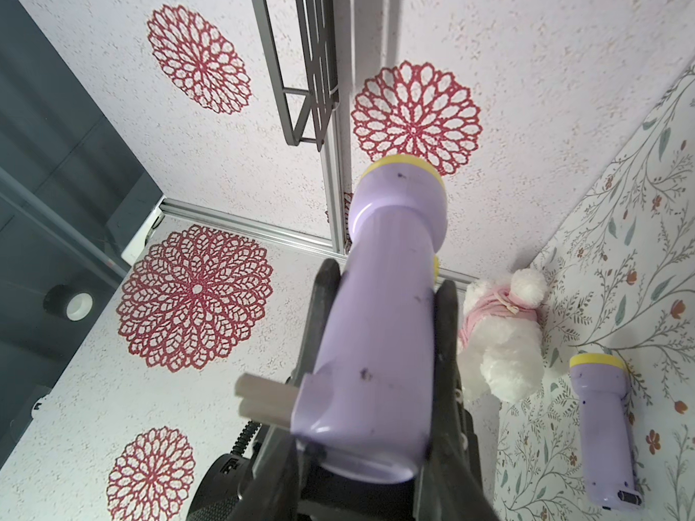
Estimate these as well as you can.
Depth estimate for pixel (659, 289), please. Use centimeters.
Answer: Roughly 30.4 cm from the viewpoint.
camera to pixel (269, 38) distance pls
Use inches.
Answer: Looks like 13.8 in.
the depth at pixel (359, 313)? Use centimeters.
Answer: Its depth is about 10.2 cm.
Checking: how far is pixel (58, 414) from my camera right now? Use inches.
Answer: Around 29.9 in.
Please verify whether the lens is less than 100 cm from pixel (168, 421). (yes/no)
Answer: Yes.
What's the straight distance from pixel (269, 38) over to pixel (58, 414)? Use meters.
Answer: approx 0.852 m
